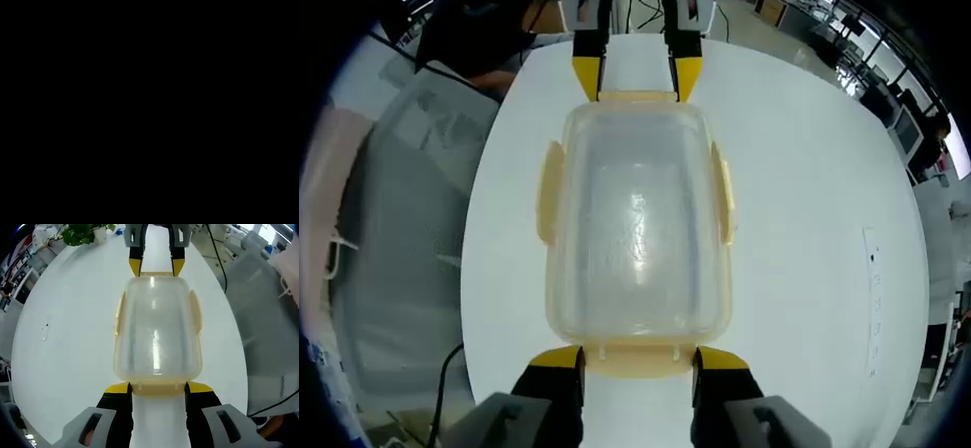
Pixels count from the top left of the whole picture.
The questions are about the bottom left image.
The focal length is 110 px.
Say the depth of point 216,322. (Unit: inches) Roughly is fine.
Roughly 9 in.

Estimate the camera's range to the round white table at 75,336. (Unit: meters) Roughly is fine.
Roughly 0.23 m.

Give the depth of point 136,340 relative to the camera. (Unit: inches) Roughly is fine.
Roughly 7 in.

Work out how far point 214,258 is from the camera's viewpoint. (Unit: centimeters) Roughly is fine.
Roughly 153 cm.

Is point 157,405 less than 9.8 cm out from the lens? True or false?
False.

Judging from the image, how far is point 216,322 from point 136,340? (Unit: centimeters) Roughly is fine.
Roughly 18 cm.

